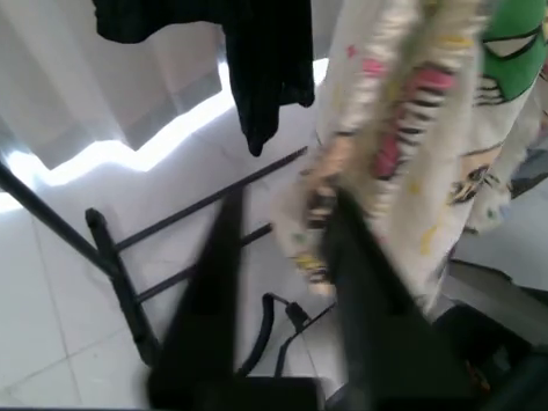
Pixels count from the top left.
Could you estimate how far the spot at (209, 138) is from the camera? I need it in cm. 98.1
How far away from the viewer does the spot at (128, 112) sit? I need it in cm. 87.3
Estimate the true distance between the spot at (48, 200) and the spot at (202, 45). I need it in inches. 21.0
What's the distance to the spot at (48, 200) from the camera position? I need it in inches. 35.3
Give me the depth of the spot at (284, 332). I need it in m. 0.781
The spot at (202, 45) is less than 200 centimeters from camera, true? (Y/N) Y
